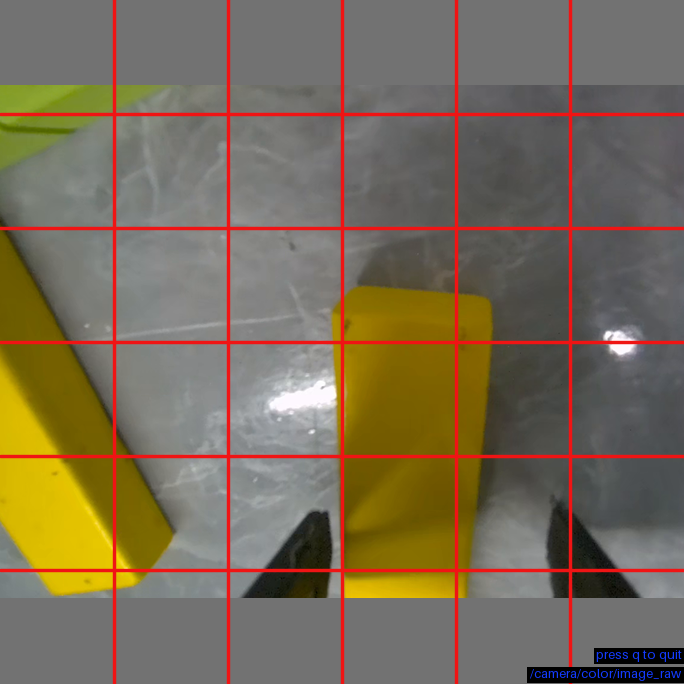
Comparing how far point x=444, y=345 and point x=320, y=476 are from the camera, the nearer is point x=444, y=345.
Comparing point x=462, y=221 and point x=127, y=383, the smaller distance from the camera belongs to point x=462, y=221.
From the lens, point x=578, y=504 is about 9.2 centimetres away.
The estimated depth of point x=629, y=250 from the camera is 6.7 centimetres.
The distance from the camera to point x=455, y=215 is 7.5 centimetres.
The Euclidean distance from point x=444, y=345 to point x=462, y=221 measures 2.5 centimetres.
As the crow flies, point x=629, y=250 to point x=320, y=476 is 8.9 centimetres.
